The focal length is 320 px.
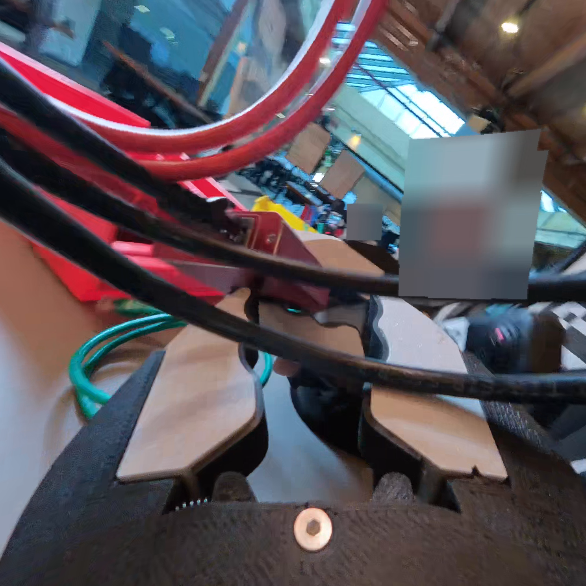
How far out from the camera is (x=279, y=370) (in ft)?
0.627

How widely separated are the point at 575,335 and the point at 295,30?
2190mm

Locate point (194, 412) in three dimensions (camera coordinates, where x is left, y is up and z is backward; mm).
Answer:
(22, -28, -74)

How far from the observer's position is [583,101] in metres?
3.495

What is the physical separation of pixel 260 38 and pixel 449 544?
4.150 ft

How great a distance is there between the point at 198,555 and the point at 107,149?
77 millimetres

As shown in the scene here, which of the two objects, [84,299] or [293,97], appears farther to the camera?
[84,299]

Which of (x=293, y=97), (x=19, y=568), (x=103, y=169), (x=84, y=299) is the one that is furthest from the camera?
(x=84, y=299)

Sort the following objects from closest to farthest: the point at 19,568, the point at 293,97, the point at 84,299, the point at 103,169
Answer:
the point at 19,568, the point at 103,169, the point at 293,97, the point at 84,299

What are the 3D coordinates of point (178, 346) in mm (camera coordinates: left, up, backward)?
(33, -16, -95)

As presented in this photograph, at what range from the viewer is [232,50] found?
16.288 ft

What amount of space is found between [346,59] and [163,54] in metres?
5.947

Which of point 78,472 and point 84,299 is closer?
point 78,472

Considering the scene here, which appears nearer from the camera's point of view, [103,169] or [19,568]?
[19,568]

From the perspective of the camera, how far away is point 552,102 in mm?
3811

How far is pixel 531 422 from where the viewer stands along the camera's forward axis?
0.217 feet

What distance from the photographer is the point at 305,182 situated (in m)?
3.315

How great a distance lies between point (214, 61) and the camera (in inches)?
196.51

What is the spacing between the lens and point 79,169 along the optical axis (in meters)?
0.078

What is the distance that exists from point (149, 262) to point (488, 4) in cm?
483.3

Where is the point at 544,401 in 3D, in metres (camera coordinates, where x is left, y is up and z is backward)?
(-0.053, -0.023, -0.062)

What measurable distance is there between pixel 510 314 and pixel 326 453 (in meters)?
0.202

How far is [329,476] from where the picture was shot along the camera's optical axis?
0.861ft
